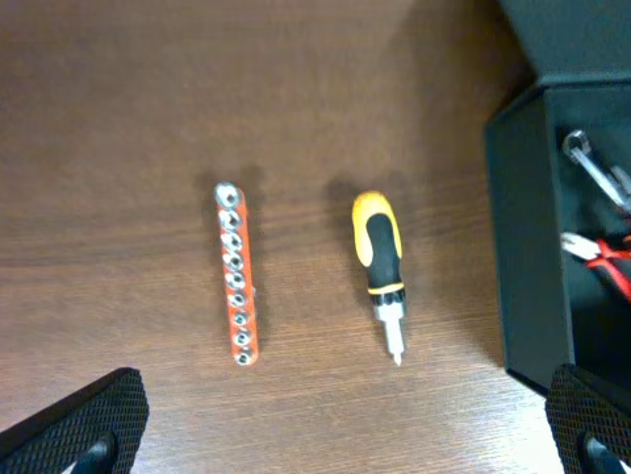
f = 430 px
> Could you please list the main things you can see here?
A screwdriver, an orange strip with a row of round holes, a dark box with tools inside, a wooden table, and two black gripper fingertips.
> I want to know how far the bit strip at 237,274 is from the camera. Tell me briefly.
28.8 centimeters, roughly.
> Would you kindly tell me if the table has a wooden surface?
Yes, the table has a brown wood-grain surface.
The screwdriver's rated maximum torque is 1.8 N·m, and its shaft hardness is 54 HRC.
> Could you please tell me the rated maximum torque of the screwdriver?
1.8 N·m
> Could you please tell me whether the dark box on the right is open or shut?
The dark box is open.
